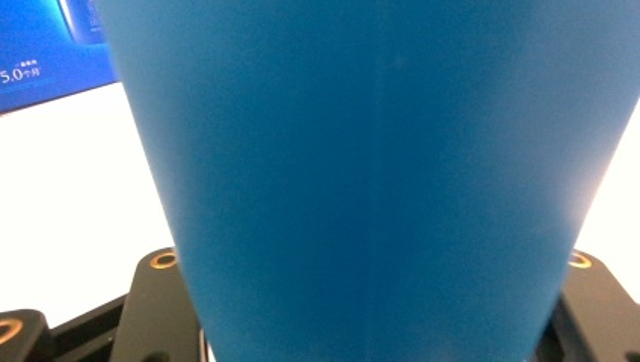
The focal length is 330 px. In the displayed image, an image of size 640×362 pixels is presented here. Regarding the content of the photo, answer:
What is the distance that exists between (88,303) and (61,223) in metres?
0.069

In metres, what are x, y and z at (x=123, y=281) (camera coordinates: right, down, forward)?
(-0.081, 0.042, 0.135)

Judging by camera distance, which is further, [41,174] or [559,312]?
[41,174]

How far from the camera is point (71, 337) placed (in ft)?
0.235

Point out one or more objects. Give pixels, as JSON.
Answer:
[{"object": "bottle", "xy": [370, 165]}]

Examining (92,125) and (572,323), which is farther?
(92,125)

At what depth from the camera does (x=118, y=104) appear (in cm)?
32.7

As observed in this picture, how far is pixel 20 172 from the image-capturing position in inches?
8.56

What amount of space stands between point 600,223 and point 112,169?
10.78 inches

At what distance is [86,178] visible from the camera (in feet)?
0.677

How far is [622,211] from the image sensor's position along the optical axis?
15.5 cm

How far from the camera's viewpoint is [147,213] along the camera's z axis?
0.568ft

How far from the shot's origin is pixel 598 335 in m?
0.061

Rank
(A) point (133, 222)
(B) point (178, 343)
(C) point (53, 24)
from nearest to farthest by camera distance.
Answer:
(B) point (178, 343)
(A) point (133, 222)
(C) point (53, 24)

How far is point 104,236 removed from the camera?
15.9 centimetres

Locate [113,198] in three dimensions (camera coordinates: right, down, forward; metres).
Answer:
(-0.117, 0.010, 0.186)

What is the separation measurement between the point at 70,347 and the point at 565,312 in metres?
0.106

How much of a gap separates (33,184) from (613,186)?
33.6 centimetres
